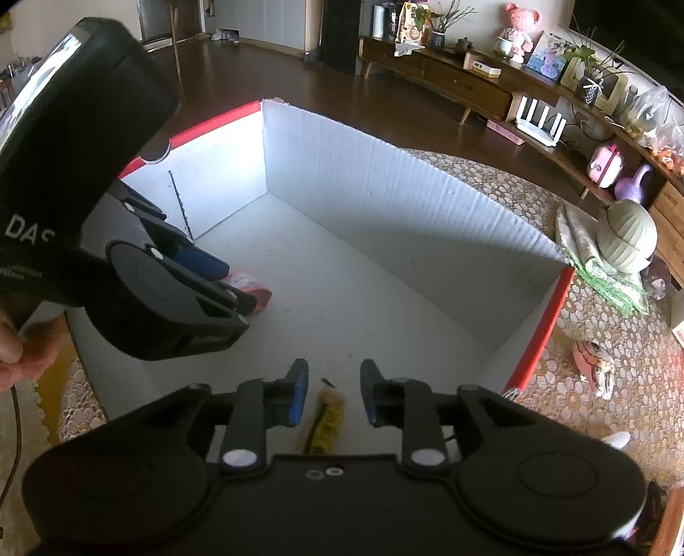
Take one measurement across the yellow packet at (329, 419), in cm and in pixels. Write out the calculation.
Physical size: about 1.8 cm
Edge pixels: (315, 416), (343, 423)
Apparent size = sqrt((343 - 315)^2 + (423 - 416)^2) = 29 px
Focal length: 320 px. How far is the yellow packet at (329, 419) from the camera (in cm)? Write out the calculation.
Distance = focal length * physical size / apparent size = 320 * 1.8 / 29 = 19.9 cm
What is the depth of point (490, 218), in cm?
17.0
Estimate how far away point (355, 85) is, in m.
1.849
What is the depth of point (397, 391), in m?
0.095
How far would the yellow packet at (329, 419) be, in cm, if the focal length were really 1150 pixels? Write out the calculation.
Distance = focal length * physical size / apparent size = 1150 * 1.8 / 29 = 71.4 cm
